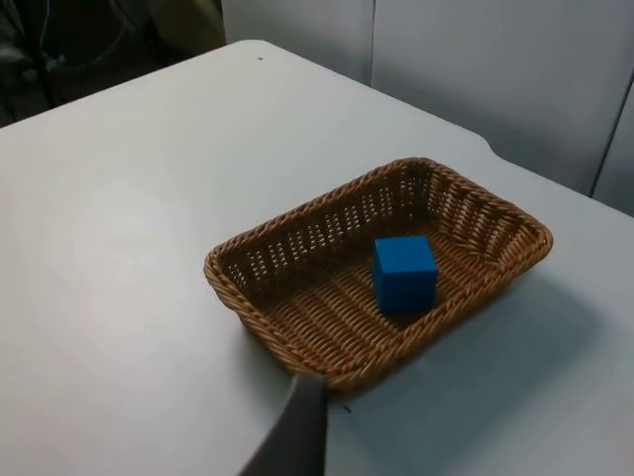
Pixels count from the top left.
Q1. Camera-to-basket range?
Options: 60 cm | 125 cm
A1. 60 cm

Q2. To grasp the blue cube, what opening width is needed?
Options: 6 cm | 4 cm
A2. 6 cm

